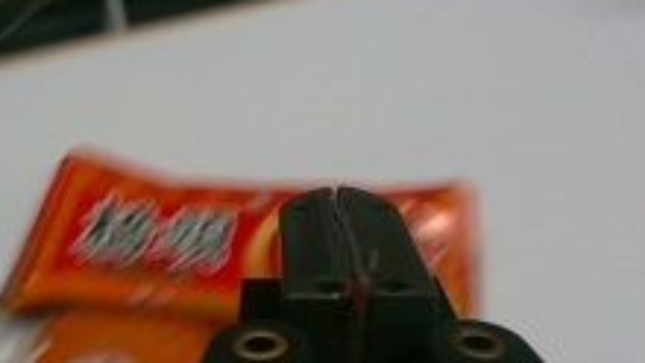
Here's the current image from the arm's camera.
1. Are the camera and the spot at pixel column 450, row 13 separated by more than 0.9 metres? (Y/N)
N
